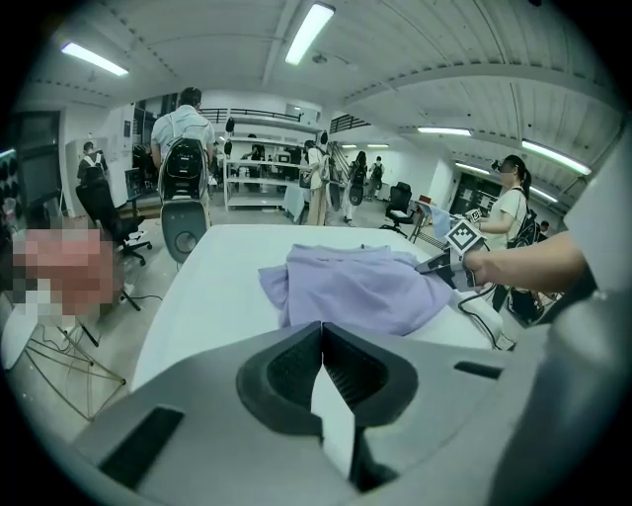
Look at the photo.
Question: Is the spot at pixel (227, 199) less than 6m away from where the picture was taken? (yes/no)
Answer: yes

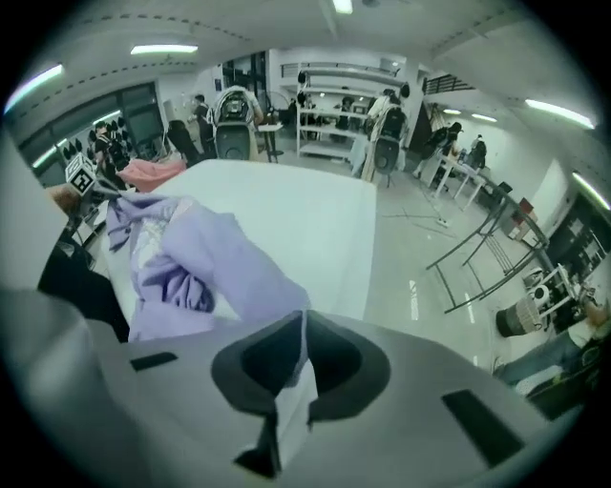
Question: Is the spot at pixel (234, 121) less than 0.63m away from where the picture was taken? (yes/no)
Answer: no

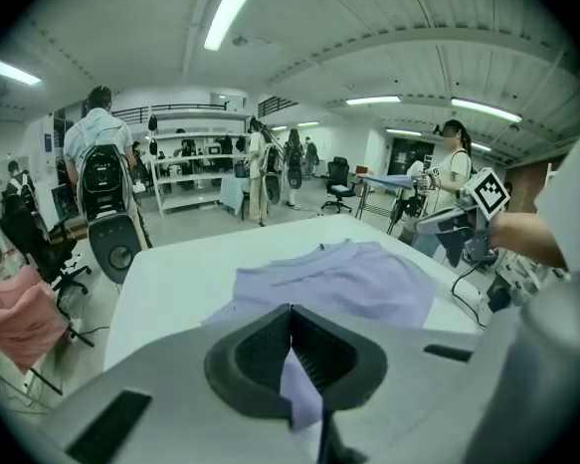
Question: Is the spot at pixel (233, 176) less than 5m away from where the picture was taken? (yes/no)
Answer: yes

